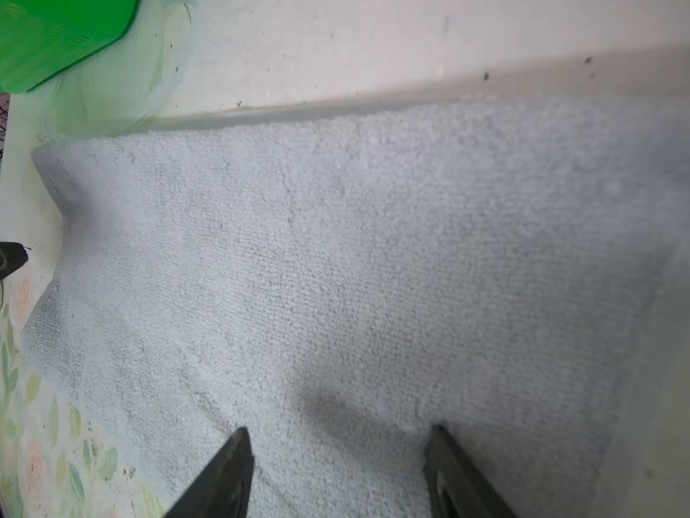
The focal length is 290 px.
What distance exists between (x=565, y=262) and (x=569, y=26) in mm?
64

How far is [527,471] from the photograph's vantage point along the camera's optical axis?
8.0cm

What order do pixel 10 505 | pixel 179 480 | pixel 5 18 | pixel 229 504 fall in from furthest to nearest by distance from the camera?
pixel 10 505
pixel 5 18
pixel 179 480
pixel 229 504

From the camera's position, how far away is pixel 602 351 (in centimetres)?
7.5

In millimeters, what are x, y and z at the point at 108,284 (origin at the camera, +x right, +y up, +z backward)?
(-158, -16, -192)

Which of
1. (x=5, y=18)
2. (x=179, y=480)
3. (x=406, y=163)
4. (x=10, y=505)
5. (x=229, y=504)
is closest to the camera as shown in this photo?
(x=229, y=504)

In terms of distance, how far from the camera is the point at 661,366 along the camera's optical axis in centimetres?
7.2

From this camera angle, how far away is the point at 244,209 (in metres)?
0.126

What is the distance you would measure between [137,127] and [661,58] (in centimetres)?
26.9

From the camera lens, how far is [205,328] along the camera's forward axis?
5.40 inches

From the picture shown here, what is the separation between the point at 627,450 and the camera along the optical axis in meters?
0.074

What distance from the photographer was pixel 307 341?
0.111 meters

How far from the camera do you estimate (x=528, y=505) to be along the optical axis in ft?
0.261

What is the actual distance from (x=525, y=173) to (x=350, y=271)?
0.192 ft

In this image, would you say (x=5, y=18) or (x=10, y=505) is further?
(x=10, y=505)

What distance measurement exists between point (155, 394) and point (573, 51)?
0.224 metres

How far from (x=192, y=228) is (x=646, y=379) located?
0.559ft

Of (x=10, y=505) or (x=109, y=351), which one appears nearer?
(x=109, y=351)

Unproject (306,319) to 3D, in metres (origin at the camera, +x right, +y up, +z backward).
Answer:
(-0.015, -0.022, -0.111)

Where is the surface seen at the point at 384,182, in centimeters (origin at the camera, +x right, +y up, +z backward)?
(1.3, 2.3, -9.8)

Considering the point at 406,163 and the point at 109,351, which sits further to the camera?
the point at 109,351

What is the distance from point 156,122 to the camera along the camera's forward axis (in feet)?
0.652

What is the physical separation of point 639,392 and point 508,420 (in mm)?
31
